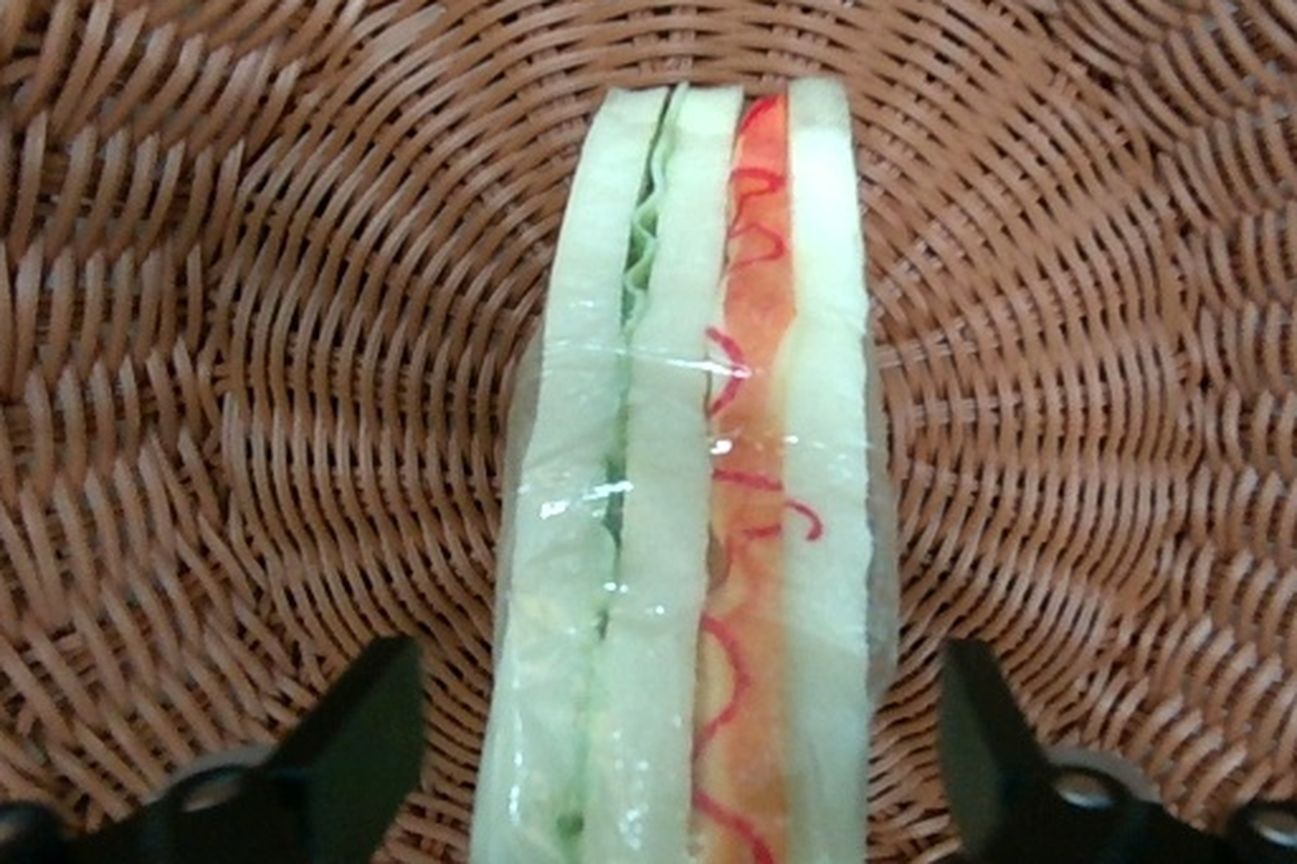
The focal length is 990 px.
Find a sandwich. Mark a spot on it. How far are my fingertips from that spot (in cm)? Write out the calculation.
Where the fingertips would meet: pixel (688, 665), depth ≈ 16.3 cm
Sandwich: pixel (695, 515), depth ≈ 13.3 cm
Forward = object depth - fingertip depth = 13.3 - 16.3 = -3.0 cm
Right of the fingertips ≈ 0.3 cm
Down from the fingertips ≈ -3.0 cm
Straight-line distance = √(forward² + right² + down²) = √((-3.0)² + 0.3² + (-3.0)²) = 4.3 cm
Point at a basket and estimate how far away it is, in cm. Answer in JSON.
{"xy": [249, 234], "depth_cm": 20.6}
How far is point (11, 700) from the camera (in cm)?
18.4
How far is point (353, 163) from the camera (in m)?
0.20
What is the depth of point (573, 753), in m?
0.12
